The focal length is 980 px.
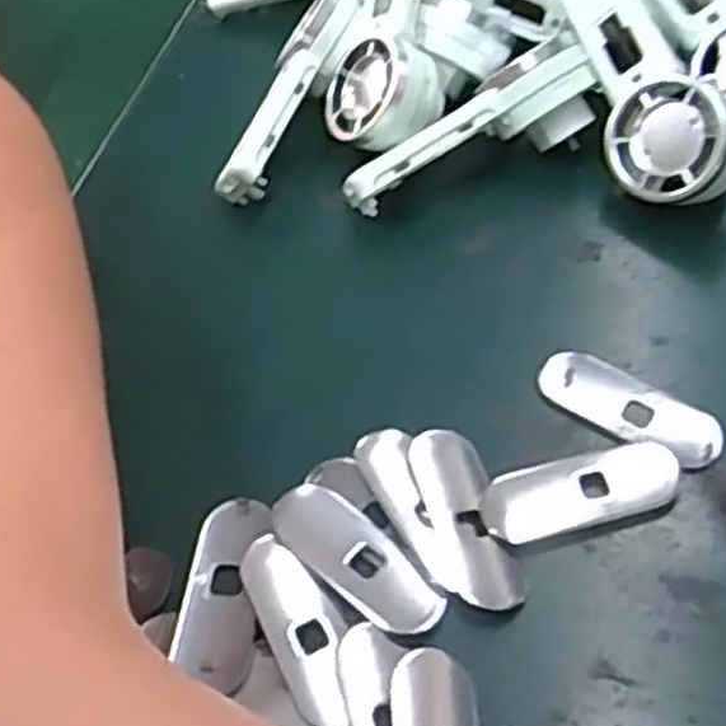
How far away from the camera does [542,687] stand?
23.7 cm

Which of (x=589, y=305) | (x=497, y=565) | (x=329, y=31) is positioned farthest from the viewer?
(x=329, y=31)

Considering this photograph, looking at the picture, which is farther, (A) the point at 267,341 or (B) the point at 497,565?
(A) the point at 267,341

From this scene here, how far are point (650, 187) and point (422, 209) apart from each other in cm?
7.6

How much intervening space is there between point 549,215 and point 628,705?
154mm

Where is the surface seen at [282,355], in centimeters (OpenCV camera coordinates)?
(-2.5, -0.3, 31.4)

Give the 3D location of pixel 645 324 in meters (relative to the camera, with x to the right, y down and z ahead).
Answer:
(0.083, -0.012, 0.289)

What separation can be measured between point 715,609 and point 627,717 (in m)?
0.033

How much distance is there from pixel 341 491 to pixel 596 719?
82 mm

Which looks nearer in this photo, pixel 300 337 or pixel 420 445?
pixel 420 445

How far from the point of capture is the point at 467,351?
29.5cm

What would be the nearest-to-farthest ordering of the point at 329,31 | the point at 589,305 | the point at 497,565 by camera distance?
the point at 497,565 < the point at 589,305 < the point at 329,31

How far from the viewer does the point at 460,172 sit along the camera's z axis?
0.341 m

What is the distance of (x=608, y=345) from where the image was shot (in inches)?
11.24

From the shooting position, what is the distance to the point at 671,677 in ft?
0.767

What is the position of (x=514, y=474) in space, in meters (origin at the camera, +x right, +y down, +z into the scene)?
(0.040, 0.028, 0.264)

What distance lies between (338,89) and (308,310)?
0.082 m

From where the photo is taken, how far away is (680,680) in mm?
233

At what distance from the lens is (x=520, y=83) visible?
12.28 inches

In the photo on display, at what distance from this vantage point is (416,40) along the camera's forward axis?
0.335 metres

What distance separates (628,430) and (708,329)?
0.042m

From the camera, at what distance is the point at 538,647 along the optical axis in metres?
0.242
